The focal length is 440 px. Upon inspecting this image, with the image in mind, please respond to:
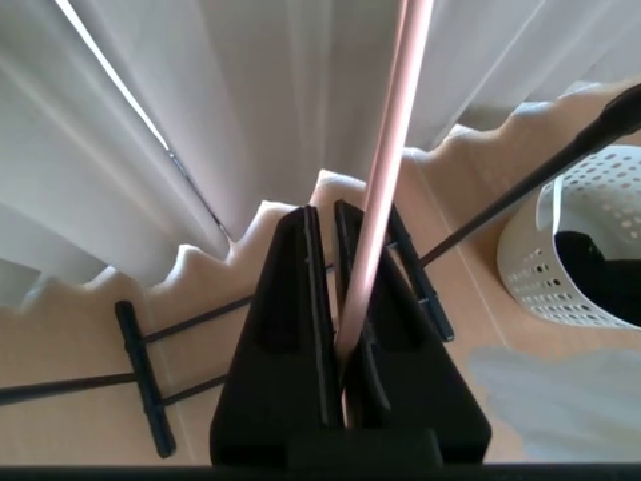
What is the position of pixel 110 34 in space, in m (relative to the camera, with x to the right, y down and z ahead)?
(-0.211, -0.207, 0.421)

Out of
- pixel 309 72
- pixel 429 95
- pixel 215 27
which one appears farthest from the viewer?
pixel 429 95

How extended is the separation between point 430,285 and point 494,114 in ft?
1.629

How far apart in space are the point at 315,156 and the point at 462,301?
55.3 centimetres

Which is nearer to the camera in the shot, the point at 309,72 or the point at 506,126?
the point at 309,72

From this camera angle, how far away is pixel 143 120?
570 millimetres

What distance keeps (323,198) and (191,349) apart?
55.0 centimetres

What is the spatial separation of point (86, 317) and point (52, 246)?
37.1 centimetres

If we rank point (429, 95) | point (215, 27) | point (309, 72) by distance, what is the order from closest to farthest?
point (215, 27), point (309, 72), point (429, 95)

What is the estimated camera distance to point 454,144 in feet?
4.327

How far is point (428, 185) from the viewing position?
4.207 ft

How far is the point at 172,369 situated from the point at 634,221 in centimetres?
123.7

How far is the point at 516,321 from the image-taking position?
46.48 inches

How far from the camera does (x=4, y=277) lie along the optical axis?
997 millimetres

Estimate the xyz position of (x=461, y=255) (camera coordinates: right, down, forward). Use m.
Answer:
(0.382, 0.041, 1.226)

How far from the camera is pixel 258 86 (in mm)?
657

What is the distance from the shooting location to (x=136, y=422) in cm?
109.2

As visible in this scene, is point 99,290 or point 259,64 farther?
point 99,290

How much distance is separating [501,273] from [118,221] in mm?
949

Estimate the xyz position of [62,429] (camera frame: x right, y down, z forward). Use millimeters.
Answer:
(-673, 493, 1084)

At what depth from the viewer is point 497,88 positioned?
1098mm

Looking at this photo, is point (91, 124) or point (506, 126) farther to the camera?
point (506, 126)

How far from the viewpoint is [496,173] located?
1.299 metres
